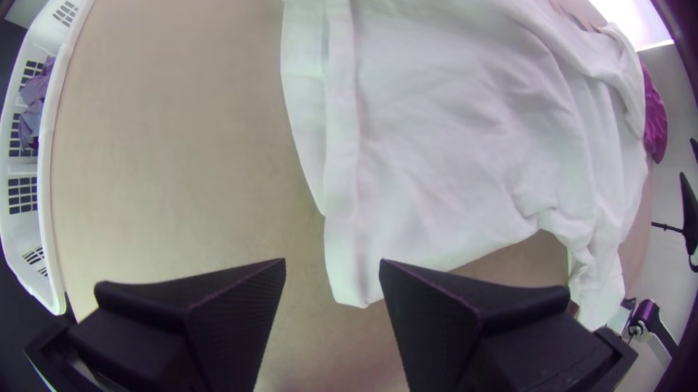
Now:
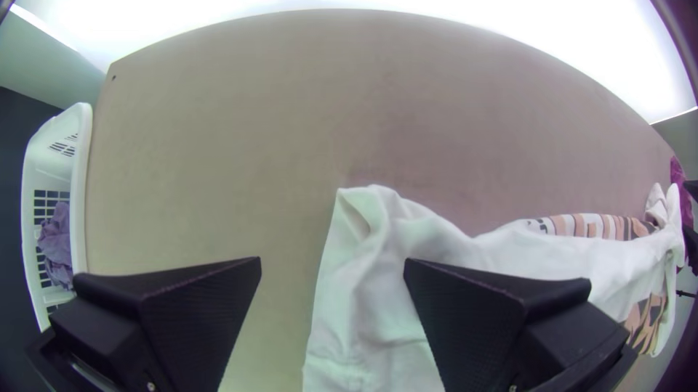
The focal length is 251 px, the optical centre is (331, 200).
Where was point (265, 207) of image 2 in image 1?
out of view
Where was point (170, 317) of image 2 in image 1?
on the gripper
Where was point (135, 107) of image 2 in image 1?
out of view
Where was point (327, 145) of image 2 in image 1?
out of view
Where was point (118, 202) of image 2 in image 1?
out of view
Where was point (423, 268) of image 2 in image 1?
on the gripper
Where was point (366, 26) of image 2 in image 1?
out of view
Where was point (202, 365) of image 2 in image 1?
on the gripper
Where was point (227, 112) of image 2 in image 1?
out of view
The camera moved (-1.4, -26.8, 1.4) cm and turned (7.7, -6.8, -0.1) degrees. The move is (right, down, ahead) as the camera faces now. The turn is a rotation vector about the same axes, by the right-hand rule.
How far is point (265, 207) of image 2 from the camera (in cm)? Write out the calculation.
Match in image 1: out of view, so can't triangulate
Depth ≈ 15.5 cm
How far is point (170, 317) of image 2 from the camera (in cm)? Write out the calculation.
Match in image 1: it moves with the camera, so can't triangulate
Depth ≈ 4.9 cm
